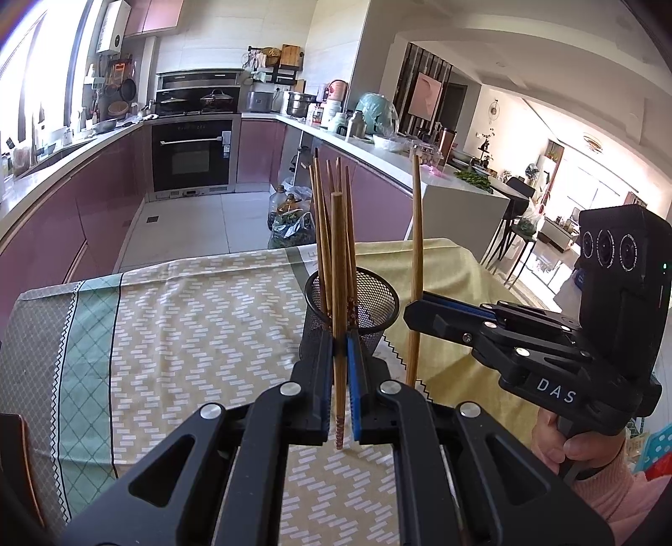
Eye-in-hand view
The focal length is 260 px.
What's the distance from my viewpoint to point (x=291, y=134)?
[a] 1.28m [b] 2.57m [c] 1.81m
c
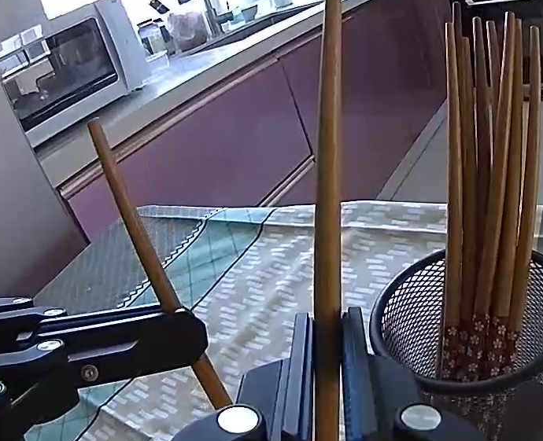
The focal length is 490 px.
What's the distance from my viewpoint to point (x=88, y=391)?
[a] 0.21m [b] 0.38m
b
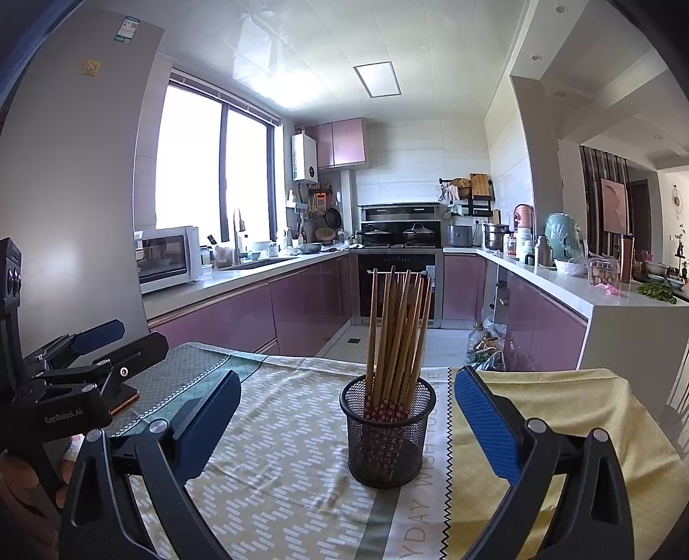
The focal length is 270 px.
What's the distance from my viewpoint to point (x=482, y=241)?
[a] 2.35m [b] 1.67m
a
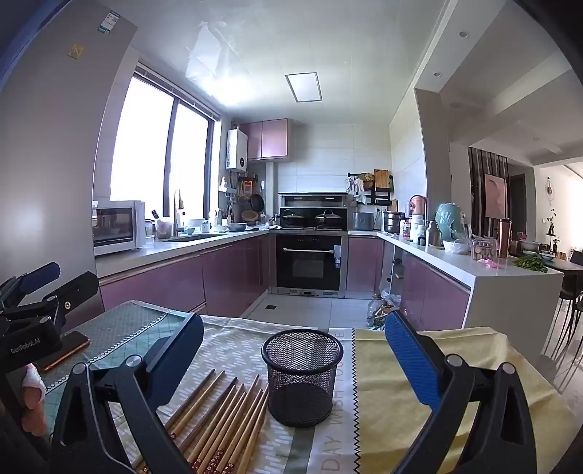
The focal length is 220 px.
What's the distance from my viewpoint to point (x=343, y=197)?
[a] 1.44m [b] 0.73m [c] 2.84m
c
